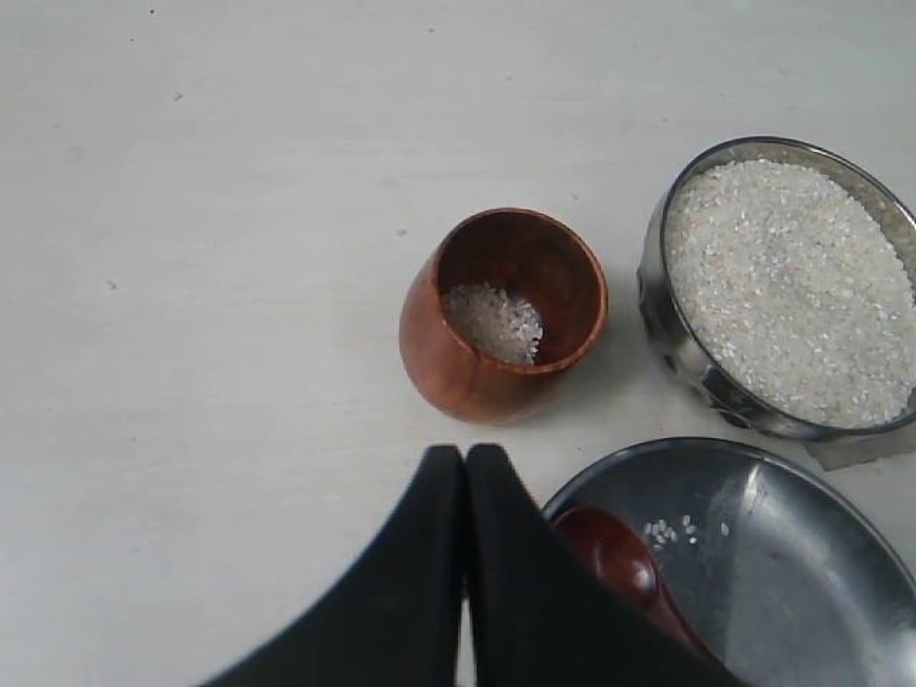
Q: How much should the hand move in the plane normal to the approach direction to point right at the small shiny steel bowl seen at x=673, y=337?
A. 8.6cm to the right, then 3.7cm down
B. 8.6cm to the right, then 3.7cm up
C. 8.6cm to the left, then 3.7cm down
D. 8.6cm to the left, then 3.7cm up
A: A.
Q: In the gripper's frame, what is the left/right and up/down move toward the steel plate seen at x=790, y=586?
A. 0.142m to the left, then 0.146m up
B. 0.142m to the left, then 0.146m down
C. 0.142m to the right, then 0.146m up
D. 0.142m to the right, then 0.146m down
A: D.
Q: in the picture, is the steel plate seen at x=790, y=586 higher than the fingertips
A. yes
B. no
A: B.
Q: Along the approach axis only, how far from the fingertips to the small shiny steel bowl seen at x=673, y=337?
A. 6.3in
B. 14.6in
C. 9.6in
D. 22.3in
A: A.
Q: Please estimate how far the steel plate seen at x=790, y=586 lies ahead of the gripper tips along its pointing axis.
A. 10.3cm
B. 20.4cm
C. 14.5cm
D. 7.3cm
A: C.
